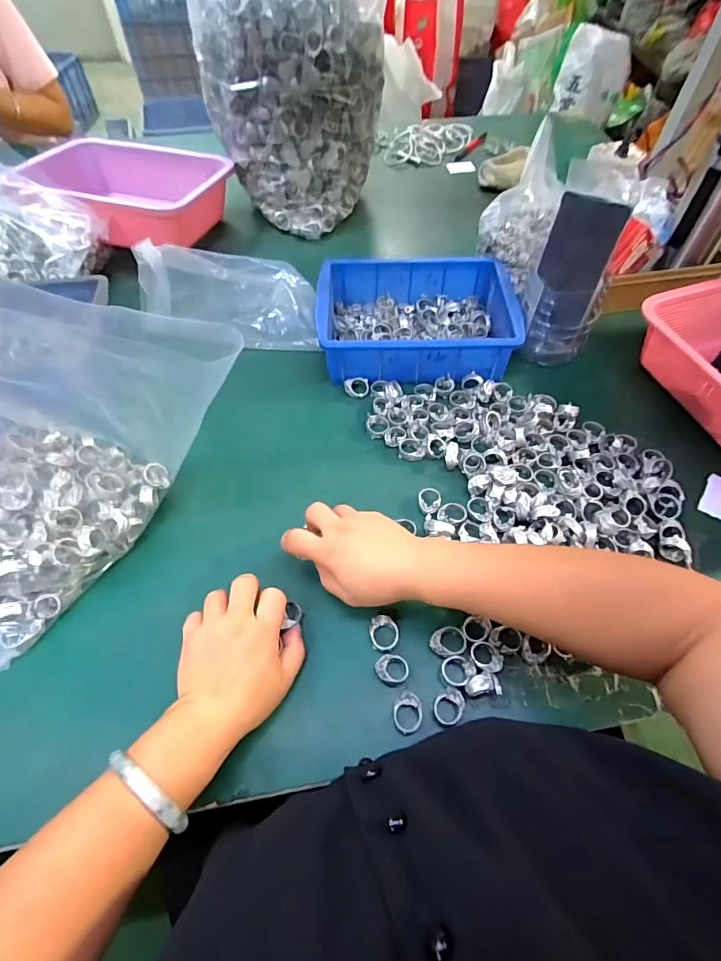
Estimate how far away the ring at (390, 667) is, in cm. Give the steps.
Endpoints: (374, 669), (409, 669)
True size ≈ 2.9 cm
Size in the image = 409 - 374 = 35 px
Focal length ≈ 460 px
Distance from the camera = focal length * true size / size in the image = 460 * 2.9 / 35 = 38.1 cm
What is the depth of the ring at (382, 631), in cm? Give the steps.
Endpoints: (384, 614), (384, 653)
True size ≈ 3.4 cm
Size in the image = 653 - 614 = 39 px
Distance from the camera = focal length * true size / size in the image = 460 * 3.4 / 39 = 40.1 cm
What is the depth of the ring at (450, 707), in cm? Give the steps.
Endpoints: (449, 686), (449, 727)
True size ≈ 3.3 cm
Size in the image = 727 - 686 = 41 px
Distance from the camera = focal length * true size / size in the image = 460 * 3.3 / 41 = 37.0 cm
